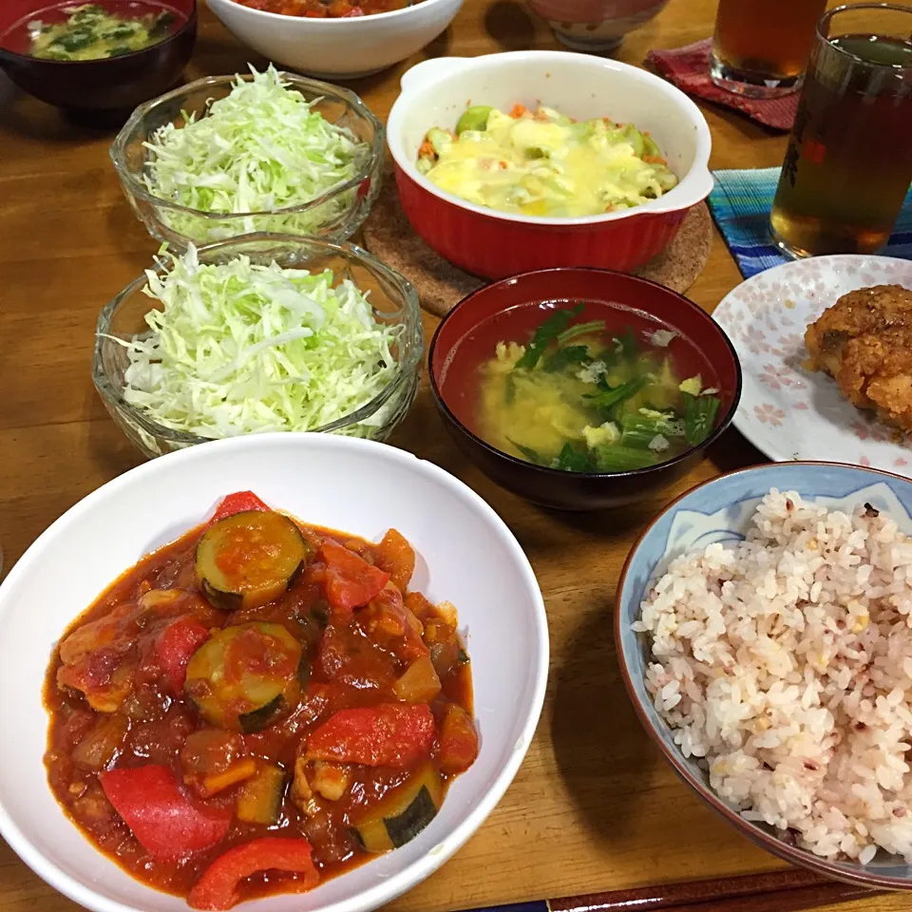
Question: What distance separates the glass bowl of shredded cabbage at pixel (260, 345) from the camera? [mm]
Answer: Looks like 515 mm.

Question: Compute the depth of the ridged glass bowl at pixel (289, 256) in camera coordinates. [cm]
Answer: Estimated at 56.8 cm.

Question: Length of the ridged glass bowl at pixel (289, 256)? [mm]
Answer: Roughly 138 mm at its longest.

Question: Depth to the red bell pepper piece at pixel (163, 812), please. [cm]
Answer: Maybe 39.9 cm.

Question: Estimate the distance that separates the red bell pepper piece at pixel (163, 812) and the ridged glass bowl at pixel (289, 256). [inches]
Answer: About 10.3 in.

